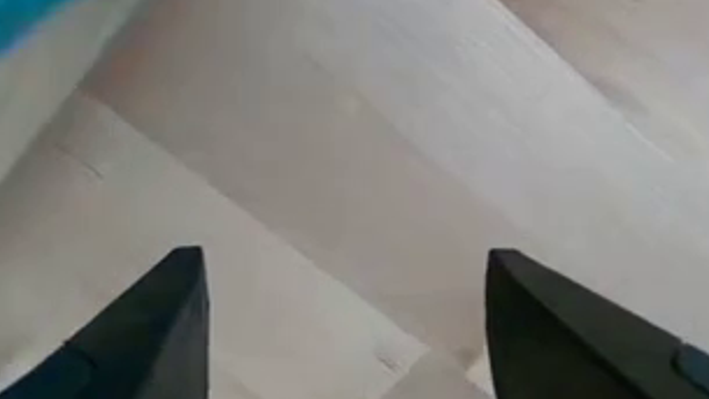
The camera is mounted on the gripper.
Q1. the surface at (163, 286) further from lens than the surface at (406, 334)
[A] No [B] Yes
A1. A

Q2. Find the distance between the surface at (377, 305) and the camera.
[A] 14.2 cm [B] 40.9 cm [C] 69.5 cm [D] 24.1 cm
A2. D

Q3. Need depth of the surface at (389, 110) from the camera.
[A] 22.2 cm [B] 43.7 cm [C] 11.3 cm [D] 5.7 cm
A3. A

